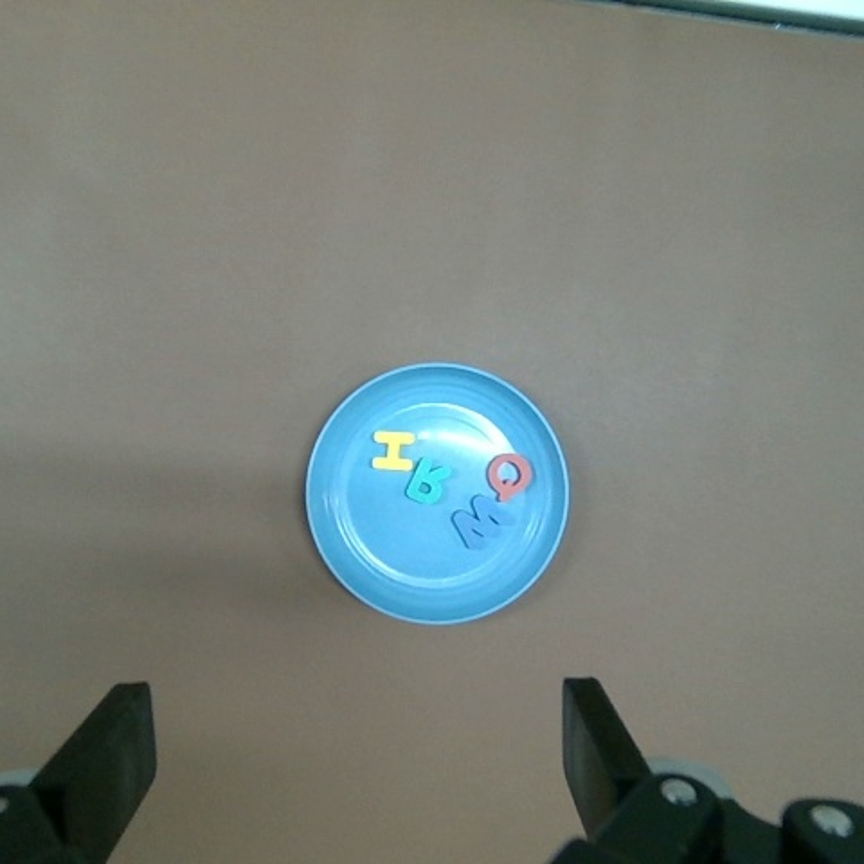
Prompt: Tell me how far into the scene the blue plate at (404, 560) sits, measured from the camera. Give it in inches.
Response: Roughly 21.3 inches.

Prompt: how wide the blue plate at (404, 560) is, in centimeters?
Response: About 19.9 centimeters across.

